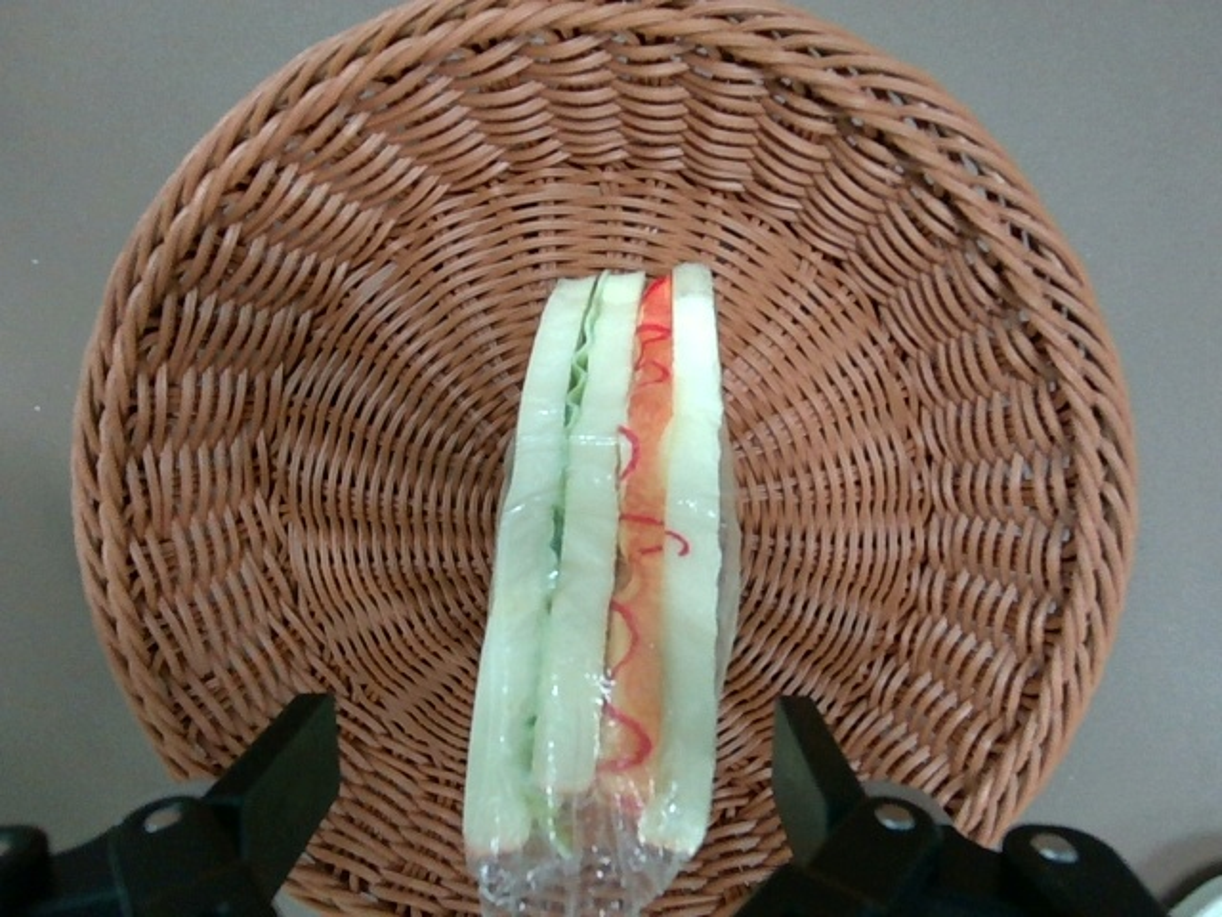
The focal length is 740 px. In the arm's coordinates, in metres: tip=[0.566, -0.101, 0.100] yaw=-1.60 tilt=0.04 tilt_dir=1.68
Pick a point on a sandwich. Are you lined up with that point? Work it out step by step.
Sandwich: at (608, 574)
Spot straight below the gripper: (561, 705)
Offset right in the image ~ 0.010 m
Offset up in the image ~ 0.030 m
Image right, in the arm's axes = (cos(yaw), sin(yaw)) = (cos(-1.60), sin(-1.60)) = (-0.029, -1.000)
Image up, in the arm's axes = (-sin(yaw), cos(yaw)) = (1.000, -0.029)
Move = offset right * image right + offset up * image up = 0.010 * (-0.029, -1.000) + 0.030 * (1.000, -0.029) = (0.030, -0.011) m
New position = tip + move = (0.566, -0.101) + (0.030, -0.011) = (0.596, -0.112) m
Distance to move = sqrt(0.030**2 + (-0.011)**2) = 0.032 m
Lined up (within 0.02 m)? 0.032 >= 0.02, so no
